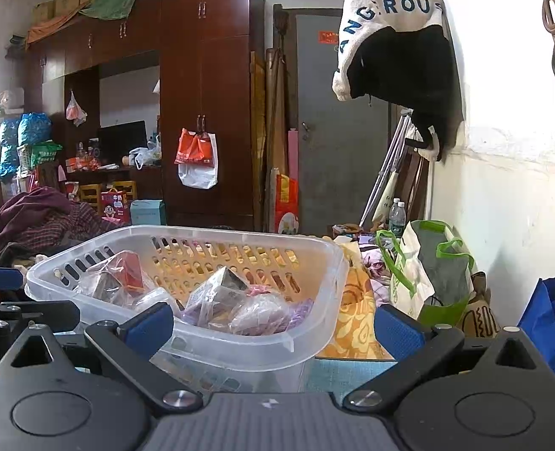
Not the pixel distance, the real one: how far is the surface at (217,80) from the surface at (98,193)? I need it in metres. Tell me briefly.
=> That's roughly 1.44 metres.
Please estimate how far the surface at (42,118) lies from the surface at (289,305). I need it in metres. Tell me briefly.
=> The distance is about 3.40 metres.
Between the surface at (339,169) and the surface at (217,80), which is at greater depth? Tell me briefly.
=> The surface at (339,169) is the farther one.
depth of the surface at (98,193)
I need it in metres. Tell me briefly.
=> Looks like 2.52 metres.
